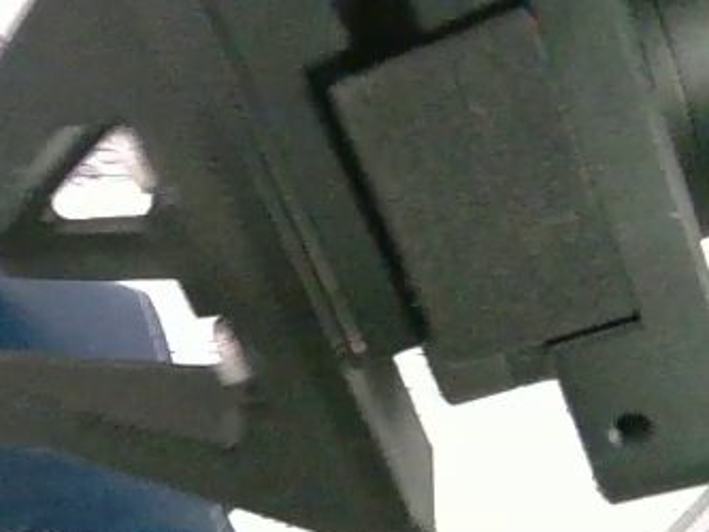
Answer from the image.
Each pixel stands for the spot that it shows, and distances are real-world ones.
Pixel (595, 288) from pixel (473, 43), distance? Between pixel (595, 288) and pixel (473, 43), the distance is 2 cm.
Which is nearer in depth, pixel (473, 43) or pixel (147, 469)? In the comparison between pixel (473, 43) and pixel (147, 469), the closer to the camera is pixel (473, 43).
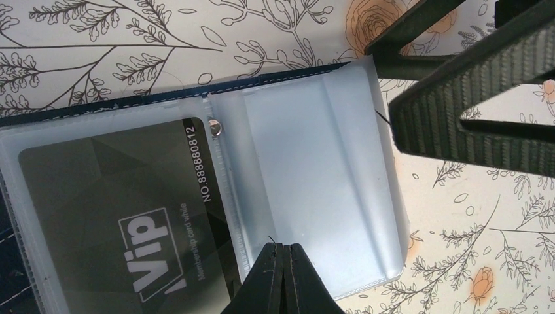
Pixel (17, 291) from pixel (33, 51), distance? Between pixel (17, 291) and pixel (33, 51), the distance is 8 cm.
